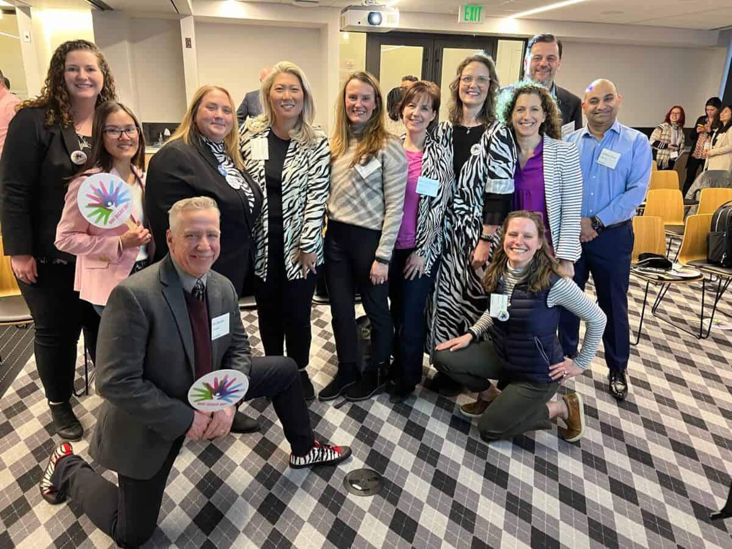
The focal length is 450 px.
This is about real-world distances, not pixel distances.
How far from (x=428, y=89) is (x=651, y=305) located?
9.54 ft

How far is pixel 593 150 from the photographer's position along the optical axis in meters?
2.34

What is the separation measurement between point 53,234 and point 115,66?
547 cm

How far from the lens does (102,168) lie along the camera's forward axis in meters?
1.62

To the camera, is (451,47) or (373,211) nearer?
(373,211)

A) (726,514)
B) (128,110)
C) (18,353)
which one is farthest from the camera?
(18,353)

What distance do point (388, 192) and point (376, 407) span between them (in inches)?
43.1

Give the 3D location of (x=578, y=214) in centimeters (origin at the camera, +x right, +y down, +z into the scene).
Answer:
(100, -28, 210)

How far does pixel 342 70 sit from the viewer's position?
764 cm

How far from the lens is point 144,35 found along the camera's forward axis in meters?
6.41

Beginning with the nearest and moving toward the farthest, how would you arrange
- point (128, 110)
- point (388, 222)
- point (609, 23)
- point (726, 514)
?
point (726, 514)
point (128, 110)
point (388, 222)
point (609, 23)

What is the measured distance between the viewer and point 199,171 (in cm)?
169

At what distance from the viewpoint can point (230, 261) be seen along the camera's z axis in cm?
183

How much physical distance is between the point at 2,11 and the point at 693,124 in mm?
11640

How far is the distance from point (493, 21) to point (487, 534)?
7872 millimetres

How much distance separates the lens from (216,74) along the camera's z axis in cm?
713

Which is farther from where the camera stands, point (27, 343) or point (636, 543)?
point (27, 343)

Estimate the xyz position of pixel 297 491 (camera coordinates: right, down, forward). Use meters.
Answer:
(-0.27, 0.86, 1.77)

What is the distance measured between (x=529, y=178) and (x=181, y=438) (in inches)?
70.5

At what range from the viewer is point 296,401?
1.70m

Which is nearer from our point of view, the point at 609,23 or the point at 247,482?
the point at 247,482

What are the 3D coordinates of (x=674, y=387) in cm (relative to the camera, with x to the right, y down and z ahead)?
(176, 64, 256)

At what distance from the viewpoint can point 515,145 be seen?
205 centimetres
